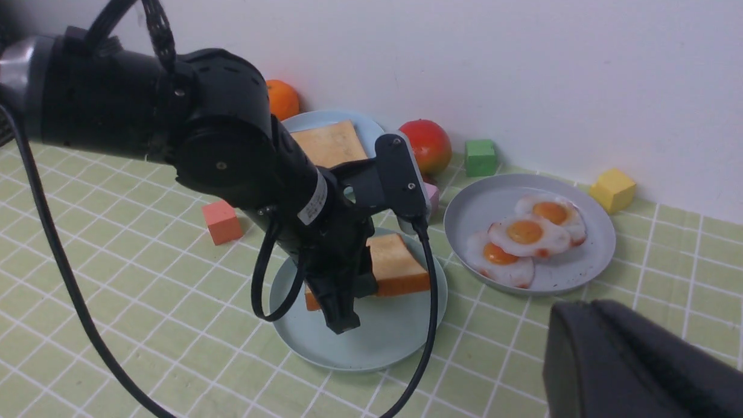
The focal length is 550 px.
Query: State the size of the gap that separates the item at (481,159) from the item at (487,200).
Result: 2.1 centimetres
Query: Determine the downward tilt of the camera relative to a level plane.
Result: 43 degrees
